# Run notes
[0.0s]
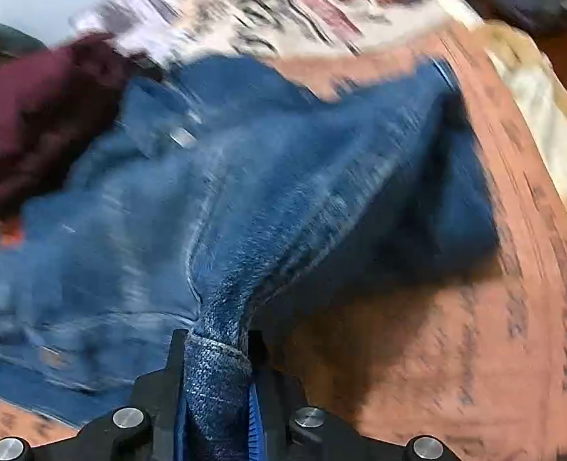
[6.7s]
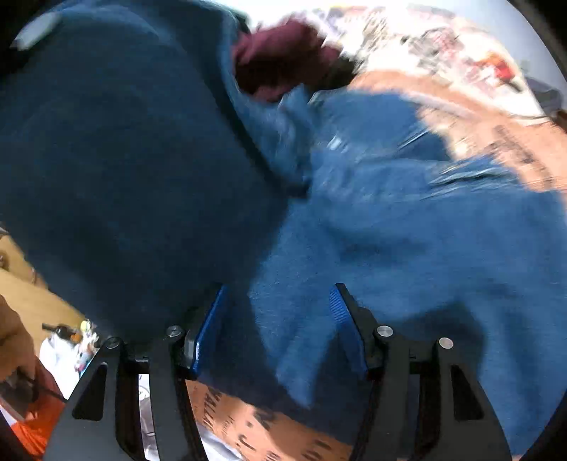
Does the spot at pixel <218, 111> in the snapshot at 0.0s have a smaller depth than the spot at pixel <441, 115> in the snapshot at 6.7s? No
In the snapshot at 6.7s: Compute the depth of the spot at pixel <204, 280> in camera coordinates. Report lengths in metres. 0.112
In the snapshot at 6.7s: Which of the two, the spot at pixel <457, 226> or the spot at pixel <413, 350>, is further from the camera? spot at pixel <457, 226>
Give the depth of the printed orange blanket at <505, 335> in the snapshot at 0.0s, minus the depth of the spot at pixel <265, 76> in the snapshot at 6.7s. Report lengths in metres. -0.058
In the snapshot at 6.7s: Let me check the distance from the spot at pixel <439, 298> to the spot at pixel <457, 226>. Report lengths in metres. 0.055
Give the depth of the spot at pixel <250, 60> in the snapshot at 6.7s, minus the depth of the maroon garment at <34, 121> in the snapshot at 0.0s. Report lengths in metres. -0.165
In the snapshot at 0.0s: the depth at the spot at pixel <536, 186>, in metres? 0.190
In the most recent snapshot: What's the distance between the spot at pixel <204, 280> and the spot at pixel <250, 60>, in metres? 0.230
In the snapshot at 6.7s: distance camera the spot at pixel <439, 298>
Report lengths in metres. 0.101
